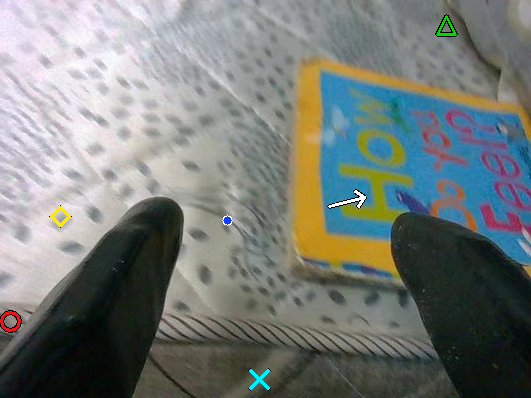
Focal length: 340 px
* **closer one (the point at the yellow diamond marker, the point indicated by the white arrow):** The point at the yellow diamond marker
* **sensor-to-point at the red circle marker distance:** 12 cm
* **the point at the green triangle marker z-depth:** 31 cm
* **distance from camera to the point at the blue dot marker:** 15 cm
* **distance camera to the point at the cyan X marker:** 13 cm
